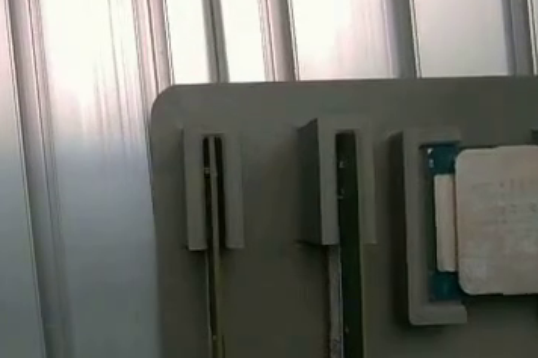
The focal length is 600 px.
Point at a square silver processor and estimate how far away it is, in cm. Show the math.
Pixel: (523, 218)
Endpoints: (519, 147), (524, 293)
Span in the image = √((524 - 519)² + (293 - 147)²) = 146 px
Real span ≈ 4.3 cm
Depth = focal length · real span / span in the image = 600 · 4.3 / 146 = 17.7 cm
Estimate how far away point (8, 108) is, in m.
0.187
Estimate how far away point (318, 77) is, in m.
0.189
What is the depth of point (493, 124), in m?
0.186
